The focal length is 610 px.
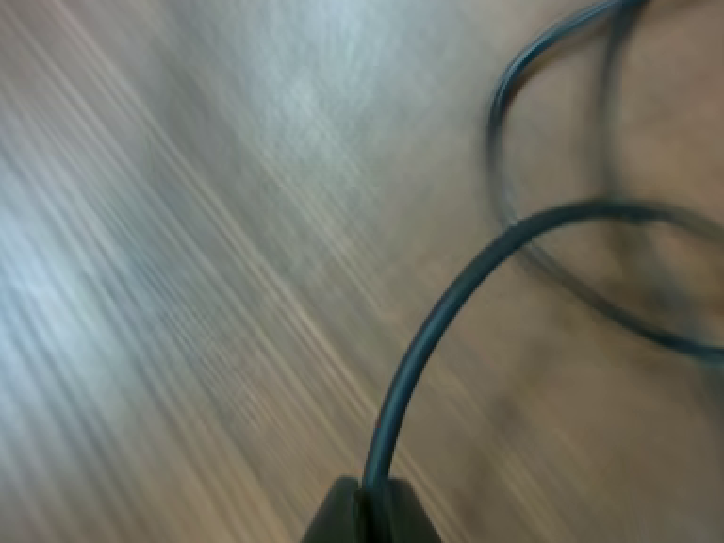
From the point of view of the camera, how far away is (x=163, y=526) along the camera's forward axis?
161 millimetres

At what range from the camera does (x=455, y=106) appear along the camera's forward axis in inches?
6.19

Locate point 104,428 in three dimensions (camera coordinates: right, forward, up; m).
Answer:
(-0.069, 0.165, -0.043)

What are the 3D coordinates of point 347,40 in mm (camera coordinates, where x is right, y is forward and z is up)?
(-4, 162, 61)

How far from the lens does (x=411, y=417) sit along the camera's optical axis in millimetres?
154

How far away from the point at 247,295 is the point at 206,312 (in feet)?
0.04

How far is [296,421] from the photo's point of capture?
15.8 centimetres

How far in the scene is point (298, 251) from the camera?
160 mm

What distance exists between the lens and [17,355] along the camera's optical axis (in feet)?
0.56

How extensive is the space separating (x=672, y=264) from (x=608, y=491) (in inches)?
2.26

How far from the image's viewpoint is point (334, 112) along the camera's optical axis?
162 millimetres

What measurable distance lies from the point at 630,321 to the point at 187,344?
11.3 centimetres

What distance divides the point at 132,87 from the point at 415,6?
80mm

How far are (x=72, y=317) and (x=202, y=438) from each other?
4.9 centimetres

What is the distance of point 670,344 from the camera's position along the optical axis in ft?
0.48

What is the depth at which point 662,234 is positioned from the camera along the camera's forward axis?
14.8 cm

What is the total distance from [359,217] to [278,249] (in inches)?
0.90

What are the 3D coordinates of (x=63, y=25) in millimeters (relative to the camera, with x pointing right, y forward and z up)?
(-84, 174, 69)
